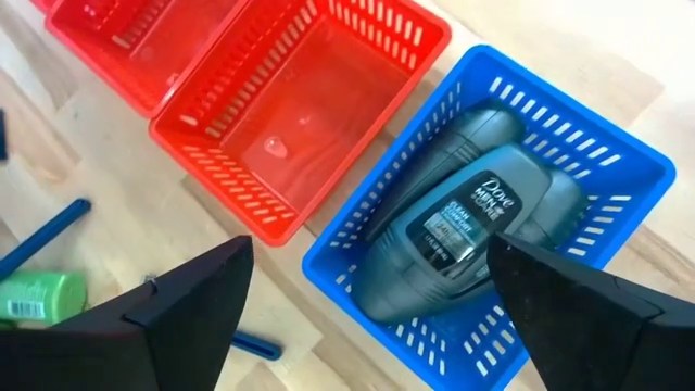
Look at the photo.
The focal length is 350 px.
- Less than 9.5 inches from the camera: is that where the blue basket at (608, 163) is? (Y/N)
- Y
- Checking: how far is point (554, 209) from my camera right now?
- 7.1 inches
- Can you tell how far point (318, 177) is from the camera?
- 9.8 inches
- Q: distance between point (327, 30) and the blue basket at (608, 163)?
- 7.8 inches
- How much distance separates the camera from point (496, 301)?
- 8.4 inches
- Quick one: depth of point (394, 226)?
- 7.0 inches
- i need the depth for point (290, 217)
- 9.2 inches
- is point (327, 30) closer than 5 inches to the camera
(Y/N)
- N
